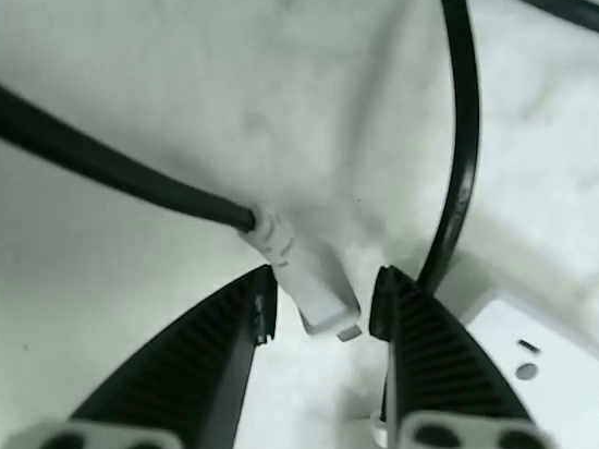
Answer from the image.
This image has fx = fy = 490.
Please report the distance between the lens and the white socket block at (529, 362). Report lengths in cm.
13.3

Please report the distance between the lens and the plug at (305, 275). Report lengths in cm.
12.6

Please report the distance between the lens and the spot at (529, 136). Report lengths in cm.
12.0

Please report the distance between the lens and the spot at (361, 58). Report lengths in cm.
11.3

Please report the distance between the lens and the spot at (505, 435). Report lengths in cm.
7.4

Please report the distance between the lens and the spot at (16, 362). Report lengths in cm.
14.7

